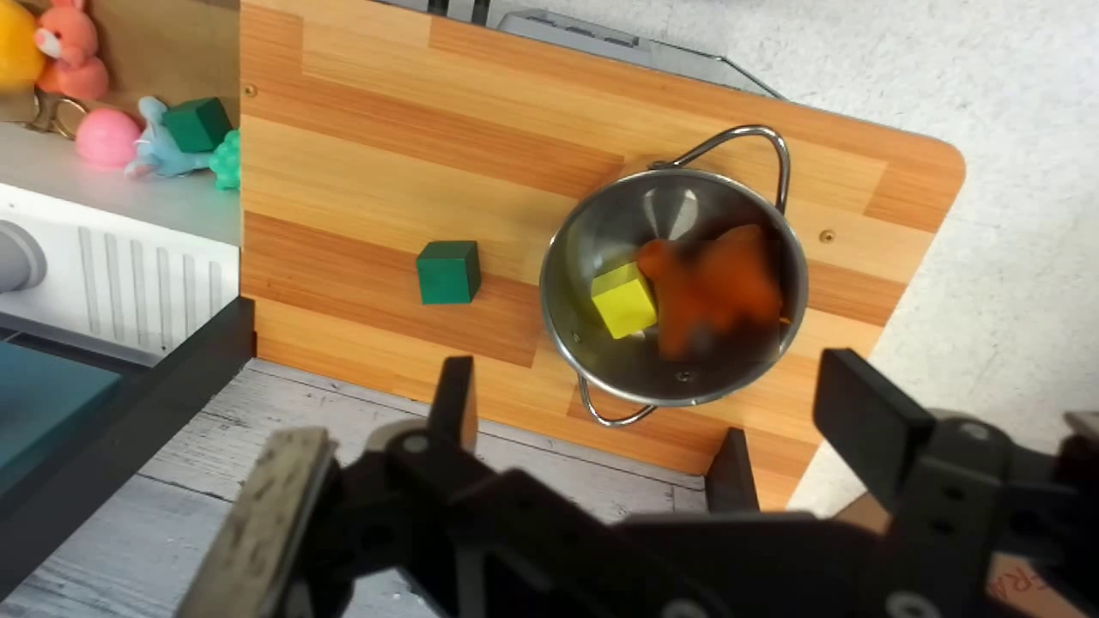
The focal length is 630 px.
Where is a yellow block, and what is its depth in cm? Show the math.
Pixel: (624, 305)
Opposite edges: (608, 270), (639, 332)
Apparent size = √((639 − 608)² + (332 − 270)²) = 69 px
Actual size ≈ 3.8 cm
Distance = focal length × actual size / apparent size = 630 × 3.8 / 69 = 34.7 cm
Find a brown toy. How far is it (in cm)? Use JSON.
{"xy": [730, 287], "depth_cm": 32.3}
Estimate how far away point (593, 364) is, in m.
0.332
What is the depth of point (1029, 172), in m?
0.786
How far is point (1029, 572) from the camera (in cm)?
72.4
